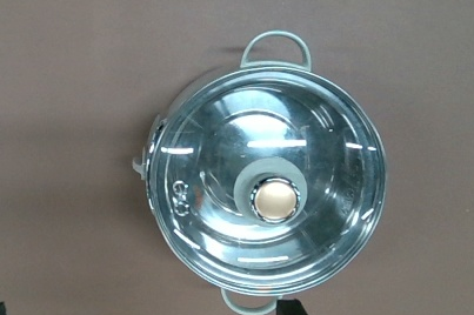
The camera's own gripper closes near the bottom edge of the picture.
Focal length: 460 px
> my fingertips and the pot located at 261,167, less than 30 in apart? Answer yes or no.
yes
